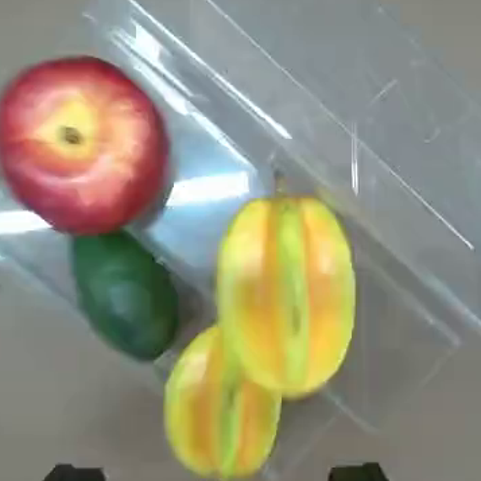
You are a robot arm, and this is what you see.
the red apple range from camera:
220 mm
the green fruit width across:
54 mm
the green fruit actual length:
86 mm
